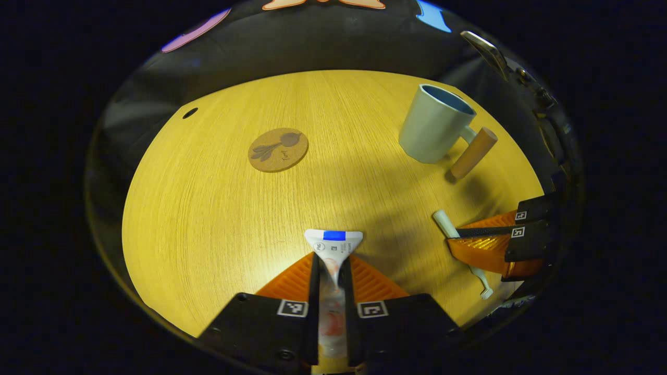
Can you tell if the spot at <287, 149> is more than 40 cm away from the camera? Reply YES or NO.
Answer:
NO
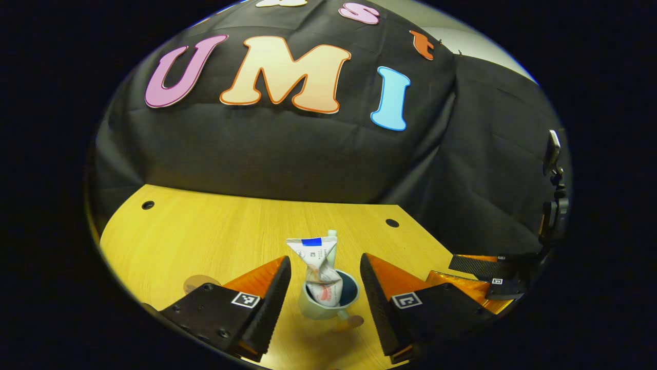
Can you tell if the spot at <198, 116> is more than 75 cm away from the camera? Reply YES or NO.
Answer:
NO
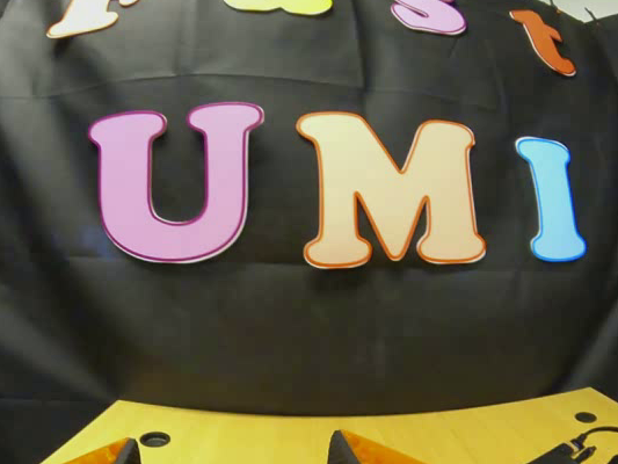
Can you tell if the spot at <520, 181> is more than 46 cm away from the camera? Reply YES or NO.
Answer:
YES
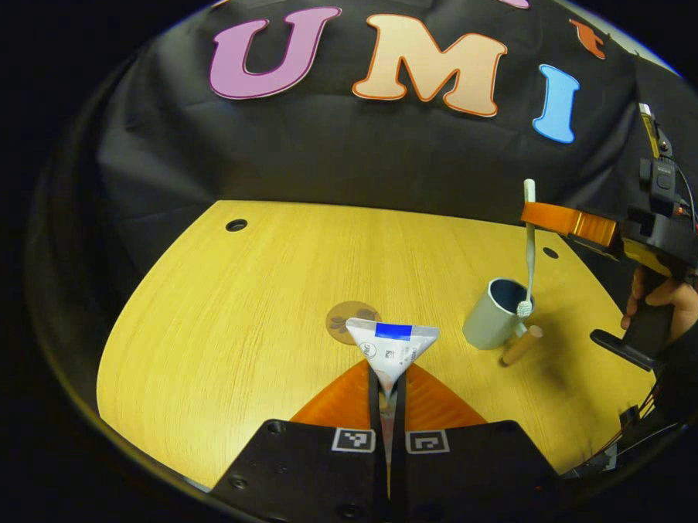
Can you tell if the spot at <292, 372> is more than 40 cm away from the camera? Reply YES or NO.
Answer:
NO
